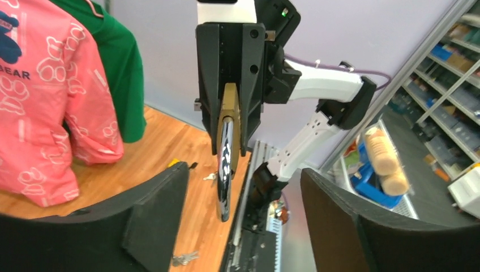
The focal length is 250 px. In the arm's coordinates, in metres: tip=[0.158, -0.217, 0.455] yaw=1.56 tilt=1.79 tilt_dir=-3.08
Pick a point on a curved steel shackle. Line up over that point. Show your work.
Curved steel shackle: pixel (225, 164)
Where the gripper would land: below the image
Error right in the image ~ -0.012 m
Error up in the image ~ -0.006 m, after correcting for the viewing angle (in raw pixels, the point is above the landing spot)
Image right, in the arm's axes = (cos(yaw), sin(yaw)) = (cos(1.56), sin(1.56)) = (0.011, 1.000)
Image up, in the arm's axes = (-sin(yaw), cos(yaw)) = (-1.000, 0.011)
Move = error right * image right + error up * image up = -0.012 * (0.011, 1.000) + (-0.006) * (-1.000, 0.011) = (0.006, -0.012) m
Target = tip + move = (0.158, -0.217) + (0.006, -0.012) = (0.164, -0.229) m
Distance to move = sqrt(0.006**2 + (-0.012)**2) = 0.013 m
Lined up already (within 0.02 m)? 0.013 < 0.02, so yes
